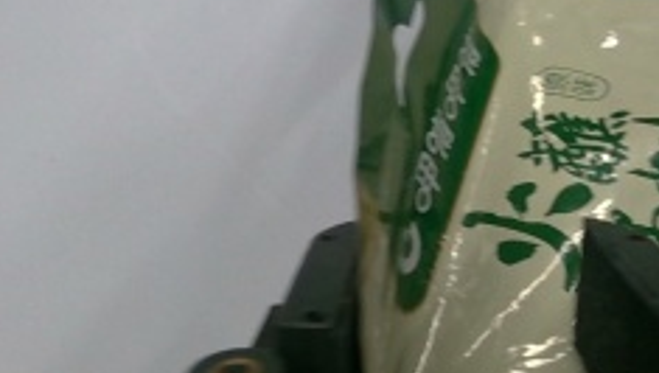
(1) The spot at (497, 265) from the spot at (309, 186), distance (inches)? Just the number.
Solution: 2
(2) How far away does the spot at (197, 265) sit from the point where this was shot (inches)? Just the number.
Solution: 5
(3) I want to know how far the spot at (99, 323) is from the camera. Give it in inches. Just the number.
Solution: 5
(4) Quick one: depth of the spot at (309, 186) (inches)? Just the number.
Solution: 6
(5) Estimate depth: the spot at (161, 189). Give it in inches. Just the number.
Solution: 6
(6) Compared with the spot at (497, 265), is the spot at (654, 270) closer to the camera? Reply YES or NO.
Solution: YES
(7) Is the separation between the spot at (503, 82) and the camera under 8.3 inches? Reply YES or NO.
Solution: YES
